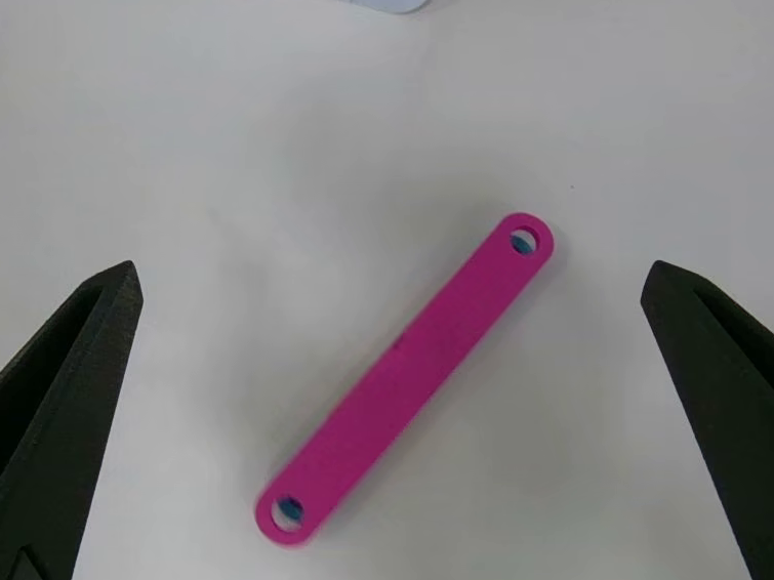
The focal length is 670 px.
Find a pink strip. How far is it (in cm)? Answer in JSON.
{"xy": [375, 412], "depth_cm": 20.2}
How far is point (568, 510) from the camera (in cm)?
21.4
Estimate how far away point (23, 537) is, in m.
0.079
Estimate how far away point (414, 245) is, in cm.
23.1
